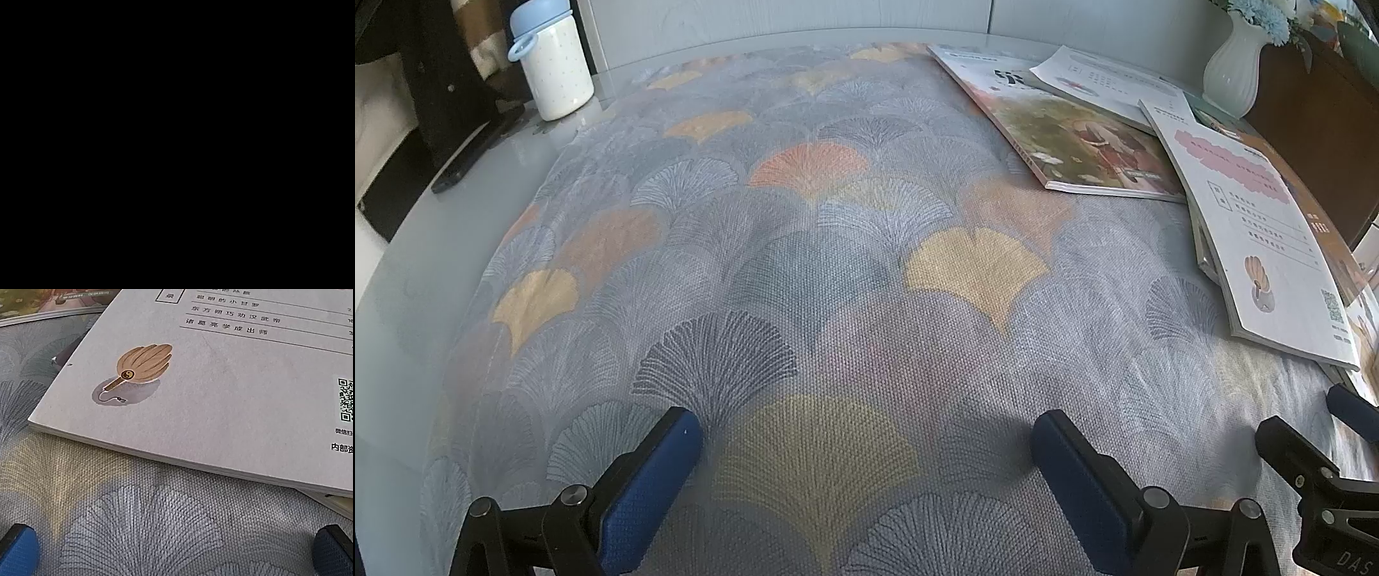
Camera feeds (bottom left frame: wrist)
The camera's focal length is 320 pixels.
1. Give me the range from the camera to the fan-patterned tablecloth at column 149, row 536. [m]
Approx. 0.106 m.
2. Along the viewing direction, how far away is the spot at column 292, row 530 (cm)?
Approx. 10.7 cm.
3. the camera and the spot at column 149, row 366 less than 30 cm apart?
Yes.
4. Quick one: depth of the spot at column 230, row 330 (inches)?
Approx. 5.9 in.
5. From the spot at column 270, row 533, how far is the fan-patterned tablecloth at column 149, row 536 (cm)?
Approx. 4.2 cm.
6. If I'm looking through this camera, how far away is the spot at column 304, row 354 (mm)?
Approx. 139 mm.
